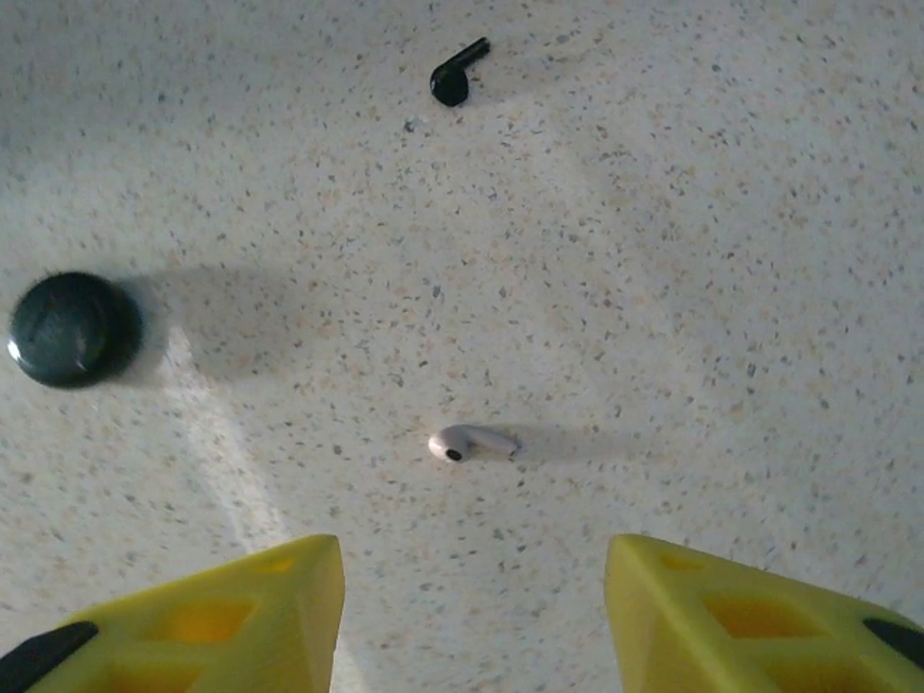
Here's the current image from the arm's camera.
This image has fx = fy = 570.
If this photo were rotated a quarter turn anticlockwise, which part would the black case located at [67, 329] end up in, bottom or top?
[A] bottom [B] top
[A] bottom
With y measured downward from the top of the image, whose center has the higher y number, the white bud located at [475, 443] or the black bud located at [458, 74]?
[A] the black bud [B] the white bud
[B] the white bud
